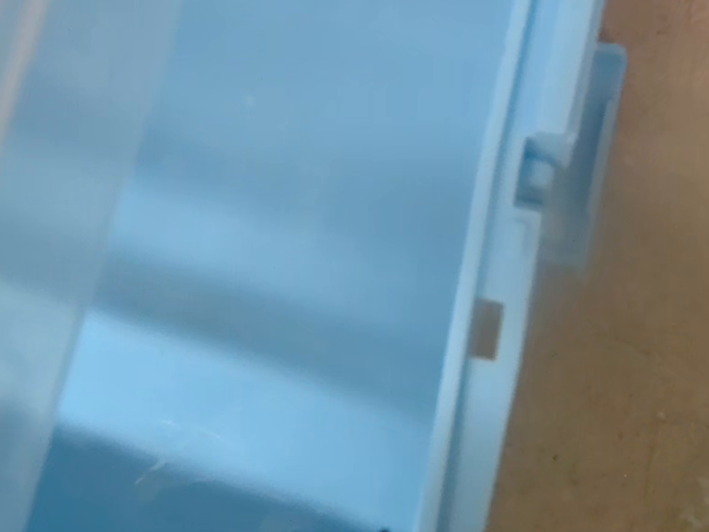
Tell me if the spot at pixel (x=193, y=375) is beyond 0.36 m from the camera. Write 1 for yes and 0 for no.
0

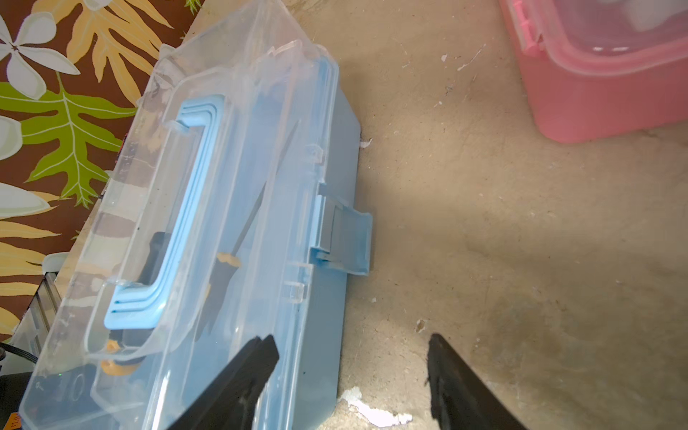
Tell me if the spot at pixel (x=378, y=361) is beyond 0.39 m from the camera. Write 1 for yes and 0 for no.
0

